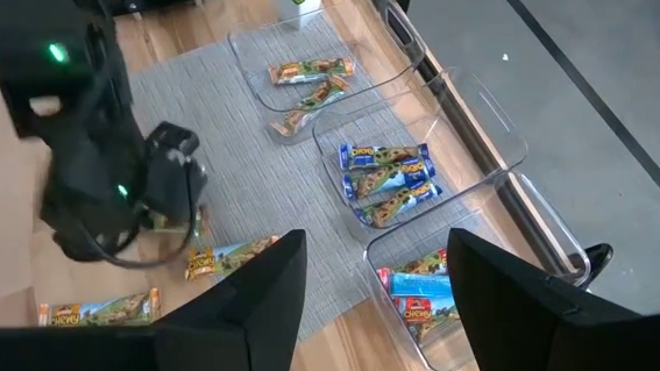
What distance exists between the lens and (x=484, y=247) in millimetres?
90

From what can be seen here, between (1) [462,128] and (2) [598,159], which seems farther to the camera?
(2) [598,159]

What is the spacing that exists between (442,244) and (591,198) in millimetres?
1450

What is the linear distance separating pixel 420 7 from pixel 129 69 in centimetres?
182.1

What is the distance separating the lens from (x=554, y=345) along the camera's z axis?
5.9cm

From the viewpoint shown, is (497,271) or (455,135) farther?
(455,135)

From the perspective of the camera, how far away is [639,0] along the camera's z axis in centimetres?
216.7

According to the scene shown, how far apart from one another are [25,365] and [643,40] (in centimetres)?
279.3

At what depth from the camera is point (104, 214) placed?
0.311 m

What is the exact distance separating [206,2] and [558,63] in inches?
74.60

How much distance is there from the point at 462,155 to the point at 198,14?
0.536m

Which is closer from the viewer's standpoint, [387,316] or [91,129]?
[91,129]

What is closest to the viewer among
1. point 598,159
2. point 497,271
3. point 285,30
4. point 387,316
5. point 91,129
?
point 497,271

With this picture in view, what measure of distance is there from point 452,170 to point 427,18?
1719mm

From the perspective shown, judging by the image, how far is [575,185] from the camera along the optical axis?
1.621 meters

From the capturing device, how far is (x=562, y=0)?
213.0 cm

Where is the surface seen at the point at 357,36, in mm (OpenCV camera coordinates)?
(52, -275, 691)

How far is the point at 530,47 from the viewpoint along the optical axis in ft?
6.419

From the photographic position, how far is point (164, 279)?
49.3 cm

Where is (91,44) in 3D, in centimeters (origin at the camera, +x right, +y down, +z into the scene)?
(-18.4, -10.9, 29.3)

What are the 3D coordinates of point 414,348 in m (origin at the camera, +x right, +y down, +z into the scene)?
(0.090, 0.172, 0.398)

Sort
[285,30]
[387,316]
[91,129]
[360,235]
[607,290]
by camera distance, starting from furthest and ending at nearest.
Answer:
[607,290] → [285,30] → [360,235] → [387,316] → [91,129]

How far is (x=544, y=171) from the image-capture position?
164.3cm
